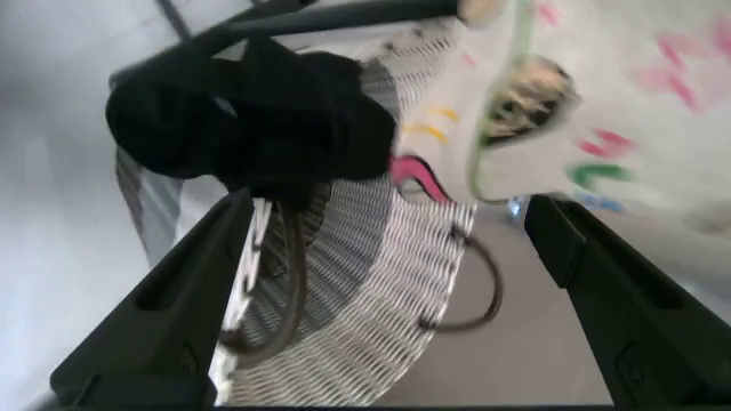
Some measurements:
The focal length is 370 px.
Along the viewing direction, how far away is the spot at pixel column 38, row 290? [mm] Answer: 571 millimeters, roughly.
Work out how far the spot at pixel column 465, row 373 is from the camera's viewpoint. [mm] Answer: Its depth is about 967 millimeters.
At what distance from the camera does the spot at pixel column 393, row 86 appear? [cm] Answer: Maybe 53.7 centimeters.
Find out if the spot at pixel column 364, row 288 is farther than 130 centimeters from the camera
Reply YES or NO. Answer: NO
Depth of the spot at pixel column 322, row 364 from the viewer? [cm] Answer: It's 50.0 centimeters away.
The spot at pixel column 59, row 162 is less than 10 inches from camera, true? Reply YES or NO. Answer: NO
